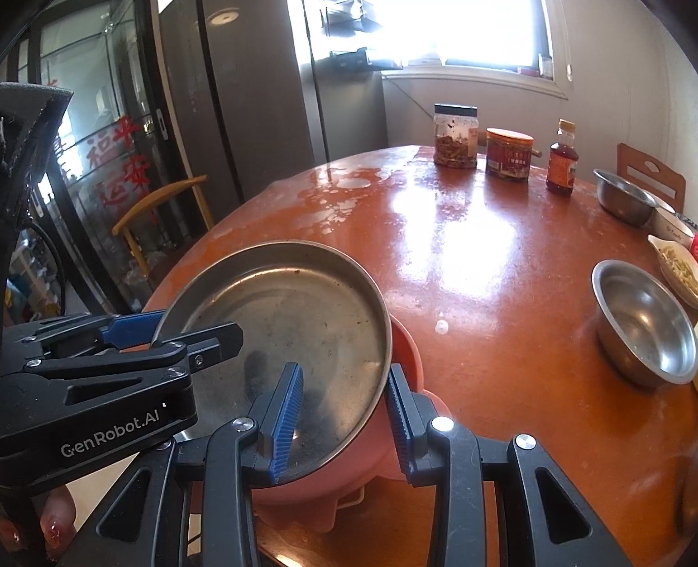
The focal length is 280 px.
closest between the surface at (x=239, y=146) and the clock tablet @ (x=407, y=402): not in the image
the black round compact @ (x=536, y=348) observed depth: no black round compact in this image
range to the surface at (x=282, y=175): 1019 mm
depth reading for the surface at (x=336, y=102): 896 mm
